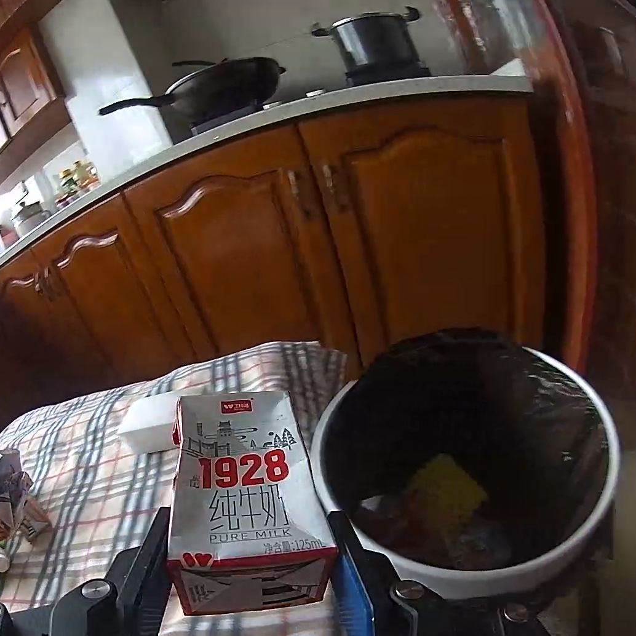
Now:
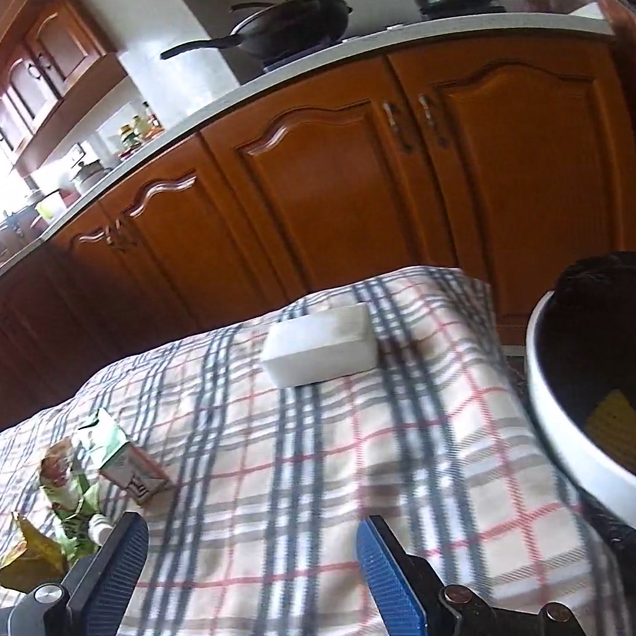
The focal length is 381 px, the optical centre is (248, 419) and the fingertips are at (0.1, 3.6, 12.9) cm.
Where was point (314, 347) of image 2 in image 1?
[155, 424]
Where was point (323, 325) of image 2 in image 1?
[167, 406]
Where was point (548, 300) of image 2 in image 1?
[359, 379]
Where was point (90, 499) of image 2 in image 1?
out of view
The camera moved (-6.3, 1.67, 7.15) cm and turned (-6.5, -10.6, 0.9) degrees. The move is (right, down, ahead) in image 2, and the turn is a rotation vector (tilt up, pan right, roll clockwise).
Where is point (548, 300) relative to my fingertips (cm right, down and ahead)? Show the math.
Match in image 1: (359, 379)
Lens distortion: too large to triangulate
Estimated depth ≈ 17.3 cm
Right of the camera ≈ 18.7 cm
Down from the camera ≈ -7.4 cm
Offset = (right, down, depth) - fingertips = (18.7, -7.4, 17.3) - (0.1, 3.6, 12.9) = (18.6, -11.0, 4.4) cm
Would closing now pinch that exact spot? no
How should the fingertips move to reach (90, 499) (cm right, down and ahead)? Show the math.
Match in image 1: out of view, so can't triangulate
Estimated depth ≈ 25.8 cm
Right of the camera ≈ -11.6 cm
Down from the camera ≈ 5.8 cm
Offset = (right, down, depth) - fingertips = (-11.6, 5.8, 25.8) - (0.1, 3.6, 12.9) = (-11.7, 2.2, 12.9) cm
Would closing now pinch that exact spot? no
